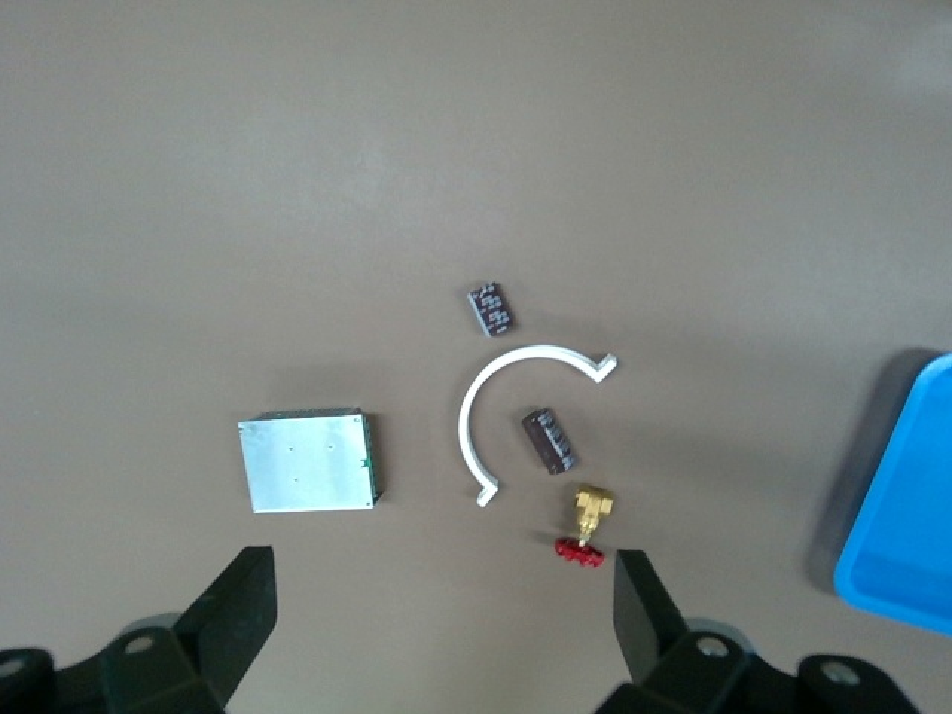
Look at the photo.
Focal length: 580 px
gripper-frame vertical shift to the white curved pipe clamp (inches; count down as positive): -0.8
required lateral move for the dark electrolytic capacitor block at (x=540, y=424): right
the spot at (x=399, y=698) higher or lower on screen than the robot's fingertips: lower
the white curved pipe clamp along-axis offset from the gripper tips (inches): 15.4
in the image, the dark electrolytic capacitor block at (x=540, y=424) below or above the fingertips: above
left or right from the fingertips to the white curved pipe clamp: right
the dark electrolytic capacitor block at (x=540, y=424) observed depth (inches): 22.1
